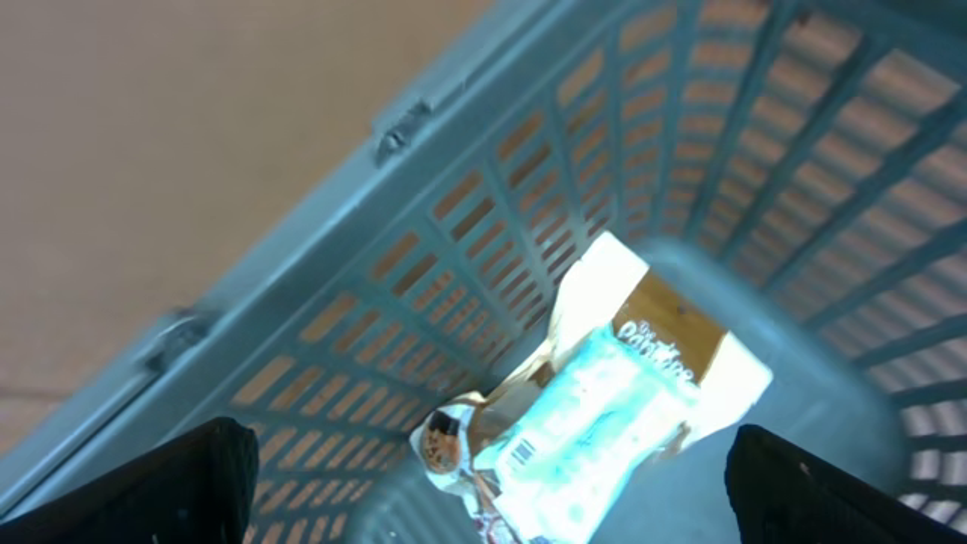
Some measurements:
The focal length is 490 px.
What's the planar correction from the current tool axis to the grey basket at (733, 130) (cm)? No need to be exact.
You'd move 13 cm right and 3 cm up.
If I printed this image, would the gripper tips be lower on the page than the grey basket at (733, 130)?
Yes.
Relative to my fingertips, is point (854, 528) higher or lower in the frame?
Point (854, 528) is lower in the frame.
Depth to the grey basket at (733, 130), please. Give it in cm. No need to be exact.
Roughly 25 cm.
